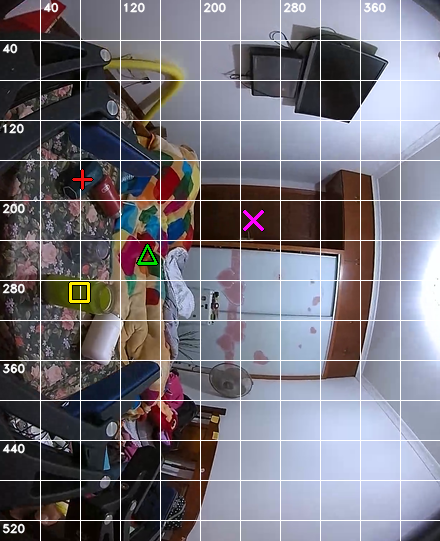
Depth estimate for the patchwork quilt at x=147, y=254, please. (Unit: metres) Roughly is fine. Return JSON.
{"value_m": 0.95}
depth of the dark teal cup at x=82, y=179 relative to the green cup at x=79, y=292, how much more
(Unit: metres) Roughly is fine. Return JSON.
{"value_m": 0.05}
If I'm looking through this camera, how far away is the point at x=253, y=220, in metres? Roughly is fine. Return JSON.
{"value_m": 2.96}
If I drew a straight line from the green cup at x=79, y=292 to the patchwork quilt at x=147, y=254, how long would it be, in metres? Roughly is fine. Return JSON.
{"value_m": 0.64}
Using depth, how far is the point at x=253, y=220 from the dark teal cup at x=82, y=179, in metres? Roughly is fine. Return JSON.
{"value_m": 2.73}
